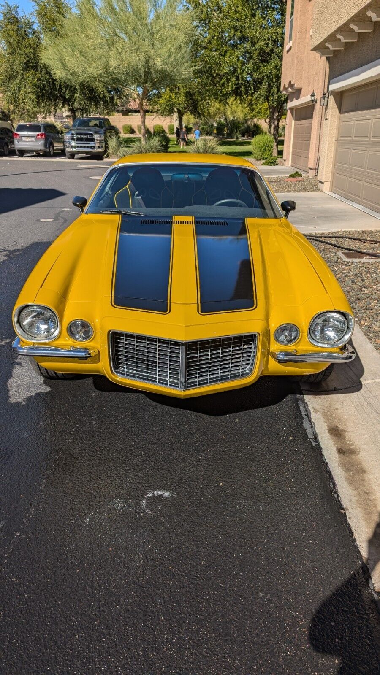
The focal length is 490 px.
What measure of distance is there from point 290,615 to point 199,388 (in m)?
1.32

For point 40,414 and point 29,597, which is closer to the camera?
point 29,597

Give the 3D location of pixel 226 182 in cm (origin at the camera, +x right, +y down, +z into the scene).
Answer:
(34, -145, 459)

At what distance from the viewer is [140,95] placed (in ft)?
98.8

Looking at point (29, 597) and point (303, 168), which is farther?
point (303, 168)

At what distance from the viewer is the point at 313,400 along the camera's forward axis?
145 inches

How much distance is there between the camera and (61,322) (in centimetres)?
303

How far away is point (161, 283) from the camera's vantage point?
3109mm

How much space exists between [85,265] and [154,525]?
5.84ft

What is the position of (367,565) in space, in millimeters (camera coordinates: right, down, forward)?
(826, 1062, 2291)

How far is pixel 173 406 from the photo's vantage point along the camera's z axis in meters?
3.60

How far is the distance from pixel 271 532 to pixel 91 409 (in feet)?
5.28

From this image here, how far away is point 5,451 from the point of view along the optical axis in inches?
122

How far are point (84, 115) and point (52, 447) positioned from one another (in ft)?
129

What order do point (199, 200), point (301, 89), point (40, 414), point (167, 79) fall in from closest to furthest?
1. point (40, 414)
2. point (199, 200)
3. point (301, 89)
4. point (167, 79)

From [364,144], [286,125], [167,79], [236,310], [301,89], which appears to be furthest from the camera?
[167,79]

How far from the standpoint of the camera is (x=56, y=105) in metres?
35.5

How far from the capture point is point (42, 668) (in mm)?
1855

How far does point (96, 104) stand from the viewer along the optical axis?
34719 mm

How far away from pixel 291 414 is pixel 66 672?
2199 mm

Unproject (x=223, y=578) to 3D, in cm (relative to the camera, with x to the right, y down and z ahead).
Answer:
(15, 110, 224)

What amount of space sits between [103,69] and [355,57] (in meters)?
20.9

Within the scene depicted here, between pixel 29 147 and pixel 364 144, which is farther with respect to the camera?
pixel 29 147
